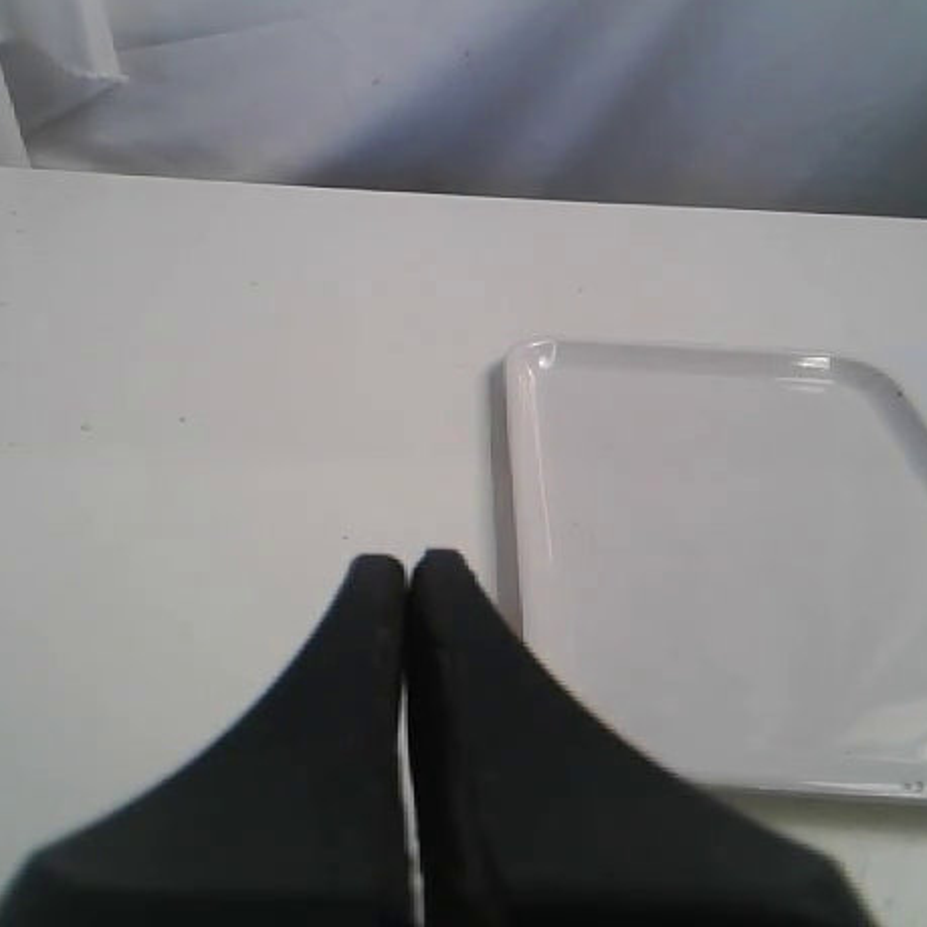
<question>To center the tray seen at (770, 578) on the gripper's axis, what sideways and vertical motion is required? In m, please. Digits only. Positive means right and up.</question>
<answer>0.140, -0.127</answer>
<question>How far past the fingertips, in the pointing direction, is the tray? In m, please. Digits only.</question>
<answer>0.233</answer>
